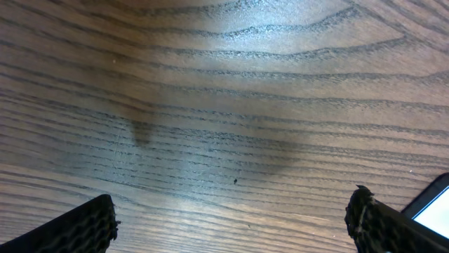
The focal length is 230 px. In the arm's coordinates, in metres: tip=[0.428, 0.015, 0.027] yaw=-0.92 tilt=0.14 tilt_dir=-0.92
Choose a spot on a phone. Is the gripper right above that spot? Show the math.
Phone: pixel (428, 209)
Going straight down, the gripper lands at: (215, 161)
Offset right in the image ≈ 0.151 m
Offset up in the image ≈ -0.050 m
Image right, in the arm's axes = (cos(yaw), sin(yaw)) = (cos(-0.92), sin(-0.92)) = (0.606, -0.796)
Image up, in the arm's axes = (-sin(yaw), cos(yaw)) = (0.796, 0.606)
Move = offset right × image right + offset up × image up = 0.151 × (0.606, -0.796) + (-0.050) × (0.796, 0.606) = (0.052, -0.150) m
Target = tip + move = (0.428, 0.015) + (0.052, -0.150) = (0.480, -0.135) m
Distance to move = √(0.052² + (-0.150)²) = 0.159 m
Lined up (within 0.02 m)? 0.159 ≥ 0.02, so no
